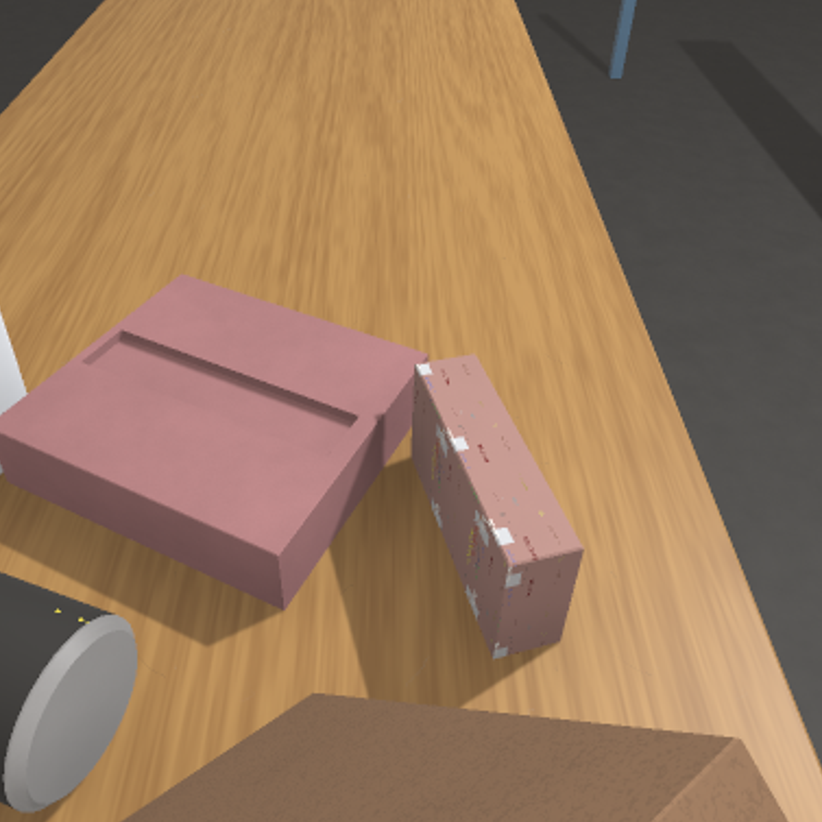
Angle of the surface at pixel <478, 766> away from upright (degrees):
36
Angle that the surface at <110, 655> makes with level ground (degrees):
90
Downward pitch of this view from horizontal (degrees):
43
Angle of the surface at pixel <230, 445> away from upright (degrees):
90
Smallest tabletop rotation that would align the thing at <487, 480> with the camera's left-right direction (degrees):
73
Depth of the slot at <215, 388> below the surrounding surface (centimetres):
0.6
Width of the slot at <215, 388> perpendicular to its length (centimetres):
3.1
